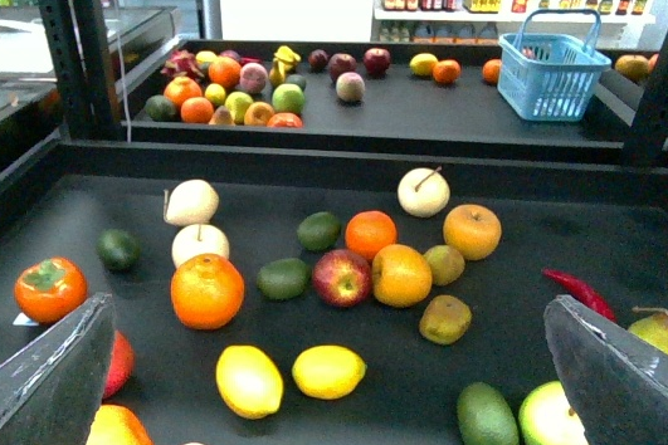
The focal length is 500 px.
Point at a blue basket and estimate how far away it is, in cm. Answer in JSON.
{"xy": [546, 84], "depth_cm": 135.9}
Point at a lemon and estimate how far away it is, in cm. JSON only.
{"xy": [326, 371], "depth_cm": 55.8}
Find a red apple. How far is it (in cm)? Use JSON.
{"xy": [342, 273], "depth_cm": 67.1}
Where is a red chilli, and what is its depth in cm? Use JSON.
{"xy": [580, 285], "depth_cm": 70.1}
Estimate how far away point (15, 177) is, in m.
0.888
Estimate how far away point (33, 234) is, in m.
0.856
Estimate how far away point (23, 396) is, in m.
0.071
